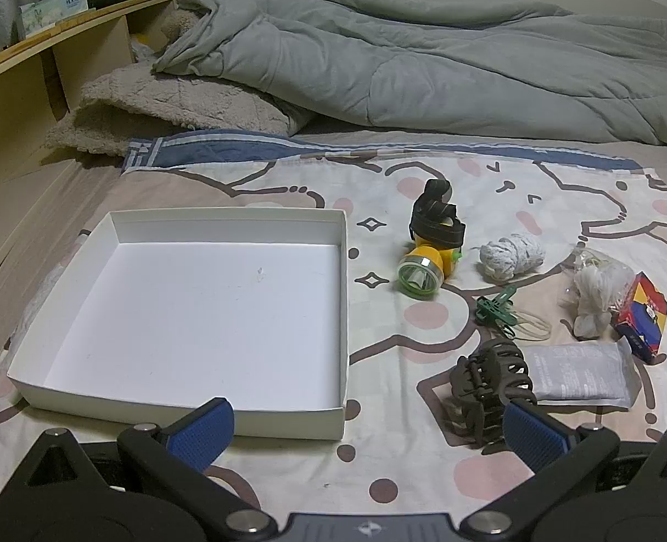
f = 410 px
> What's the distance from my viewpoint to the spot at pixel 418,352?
14.2 in
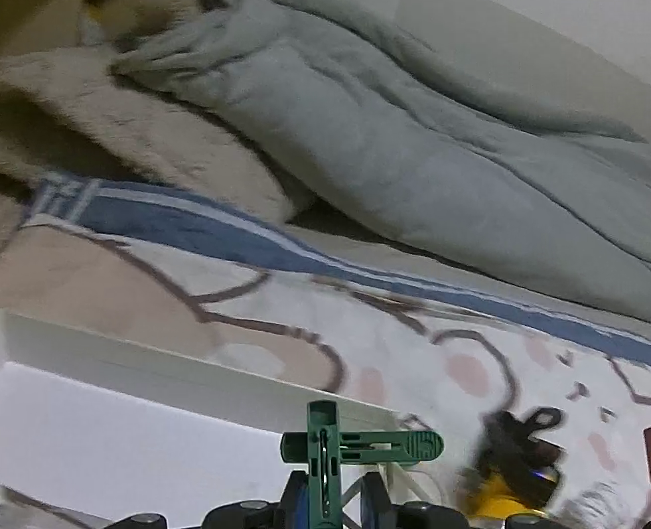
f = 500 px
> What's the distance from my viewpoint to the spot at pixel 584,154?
35.4 in
